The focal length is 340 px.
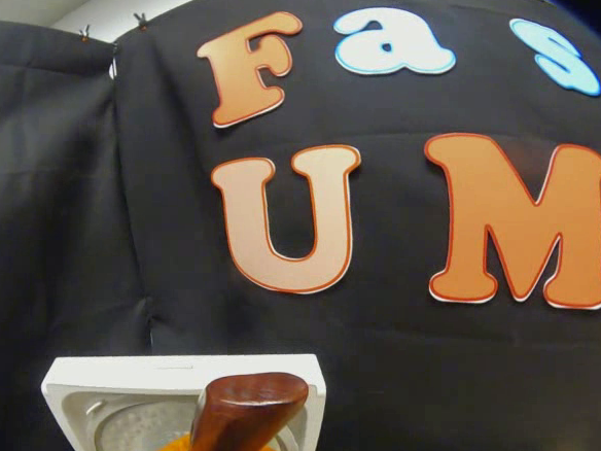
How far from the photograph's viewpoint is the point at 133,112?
80.0 cm

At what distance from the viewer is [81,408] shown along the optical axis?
17.7 cm

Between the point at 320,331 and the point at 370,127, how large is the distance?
17.68 inches

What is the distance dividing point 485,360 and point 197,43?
102.0 centimetres

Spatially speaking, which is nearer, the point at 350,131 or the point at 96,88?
the point at 350,131

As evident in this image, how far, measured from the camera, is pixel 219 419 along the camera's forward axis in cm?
7.2

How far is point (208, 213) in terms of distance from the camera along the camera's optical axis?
74.2 cm

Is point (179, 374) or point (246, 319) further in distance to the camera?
point (246, 319)

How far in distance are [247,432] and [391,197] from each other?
1.783 feet

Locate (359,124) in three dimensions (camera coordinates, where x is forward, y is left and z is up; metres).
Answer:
(0.596, -0.120, 0.217)

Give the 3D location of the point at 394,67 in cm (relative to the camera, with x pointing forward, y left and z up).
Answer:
(57.2, -20.7, 35.8)

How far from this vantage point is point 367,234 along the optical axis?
58.9 centimetres

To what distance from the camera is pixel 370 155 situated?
0.587m

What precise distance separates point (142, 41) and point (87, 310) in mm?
928

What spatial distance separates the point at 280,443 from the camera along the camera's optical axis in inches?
8.32

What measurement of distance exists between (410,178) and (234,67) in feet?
1.547

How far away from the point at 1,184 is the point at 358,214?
714mm

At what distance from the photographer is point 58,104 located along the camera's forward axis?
644mm

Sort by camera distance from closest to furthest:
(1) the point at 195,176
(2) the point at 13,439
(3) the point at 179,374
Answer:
(3) the point at 179,374 → (2) the point at 13,439 → (1) the point at 195,176

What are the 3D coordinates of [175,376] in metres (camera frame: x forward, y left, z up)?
(0.190, 0.081, -0.115)

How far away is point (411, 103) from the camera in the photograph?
56.3 cm

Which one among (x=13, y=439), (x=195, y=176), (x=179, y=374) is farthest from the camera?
(x=195, y=176)

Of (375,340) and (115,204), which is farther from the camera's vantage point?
(115,204)
